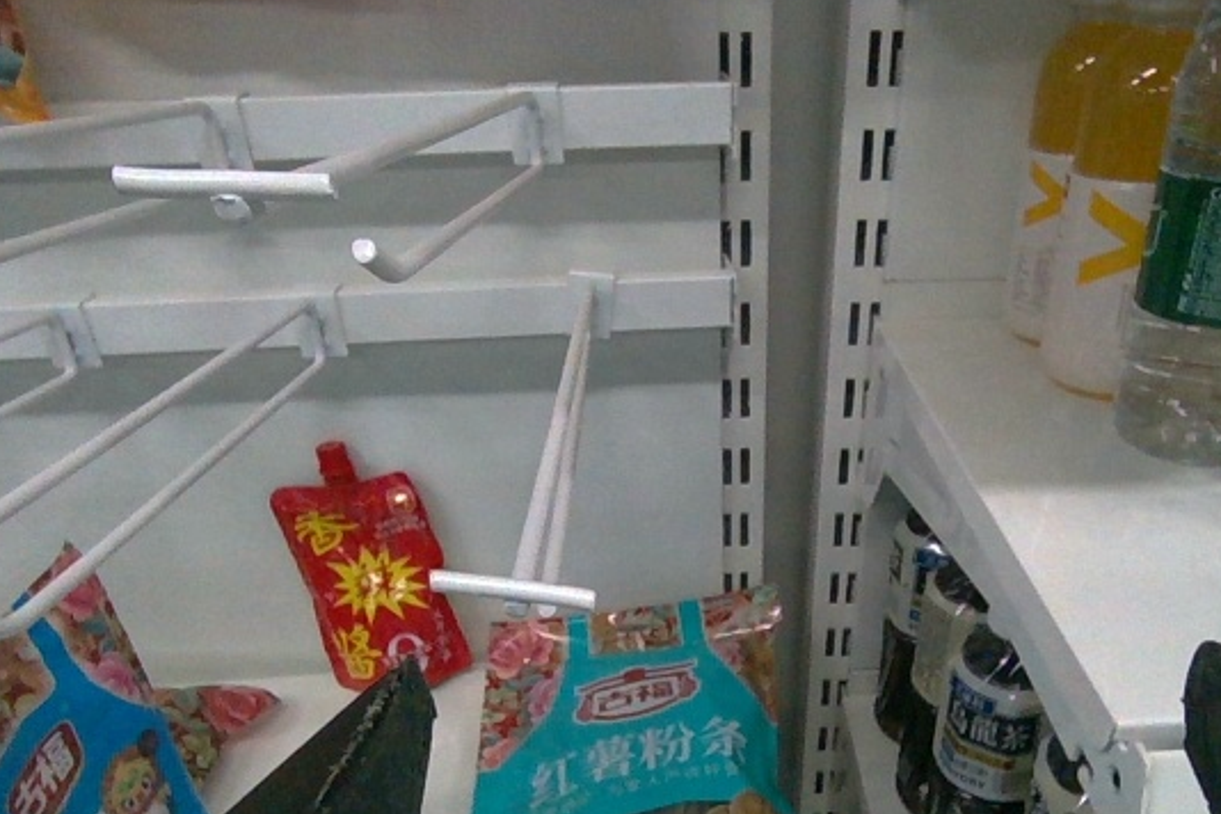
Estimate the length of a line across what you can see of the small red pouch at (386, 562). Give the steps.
Real span ≈ 8.9 cm
Edges: (309, 591), (440, 542)
Span in the image = √((440 − 309)² + (591 − 542)²) = 140 px
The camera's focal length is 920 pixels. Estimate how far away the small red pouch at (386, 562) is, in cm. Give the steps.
Distance from the camera = focal length × real span ÷ span in the image = 920 × 8.9 ÷ 140 = 58.5 cm
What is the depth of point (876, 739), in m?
0.670
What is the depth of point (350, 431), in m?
0.551
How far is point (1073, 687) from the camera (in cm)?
28.2
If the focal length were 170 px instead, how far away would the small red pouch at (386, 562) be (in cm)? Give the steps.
Distance from the camera = focal length × real span ÷ span in the image = 170 × 8.9 ÷ 140 = 10.8 cm
